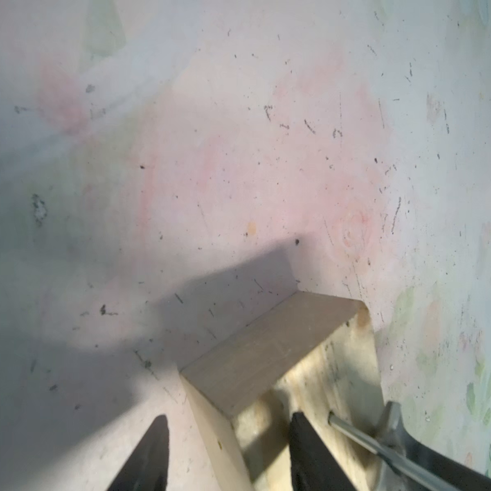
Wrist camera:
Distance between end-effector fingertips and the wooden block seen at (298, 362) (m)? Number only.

0.030

